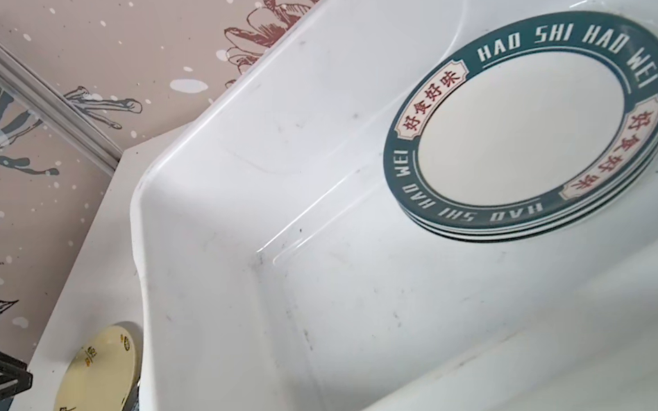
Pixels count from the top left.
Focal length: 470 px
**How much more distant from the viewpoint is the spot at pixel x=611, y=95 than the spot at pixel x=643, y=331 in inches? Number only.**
7.8

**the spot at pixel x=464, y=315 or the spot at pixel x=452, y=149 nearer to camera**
spot at pixel x=464, y=315

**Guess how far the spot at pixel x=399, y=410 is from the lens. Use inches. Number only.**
7.5

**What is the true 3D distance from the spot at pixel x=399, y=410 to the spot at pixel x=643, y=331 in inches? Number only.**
3.2

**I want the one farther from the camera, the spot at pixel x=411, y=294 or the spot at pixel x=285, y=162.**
spot at pixel x=285, y=162

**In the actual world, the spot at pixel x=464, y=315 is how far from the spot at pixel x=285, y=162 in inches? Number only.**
8.0

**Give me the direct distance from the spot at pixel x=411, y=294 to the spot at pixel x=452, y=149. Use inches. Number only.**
4.5

